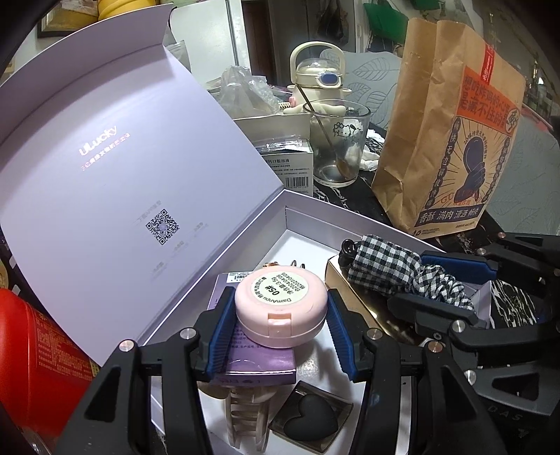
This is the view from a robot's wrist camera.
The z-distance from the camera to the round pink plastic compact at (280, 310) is 9.6 cm.
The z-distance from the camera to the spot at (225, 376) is 8.4 cm.
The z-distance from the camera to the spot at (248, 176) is 18.2 cm.
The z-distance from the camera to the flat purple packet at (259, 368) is 8.5 cm.
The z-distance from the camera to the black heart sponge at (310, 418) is 9.8 cm.
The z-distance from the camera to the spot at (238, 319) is 10.4 cm.
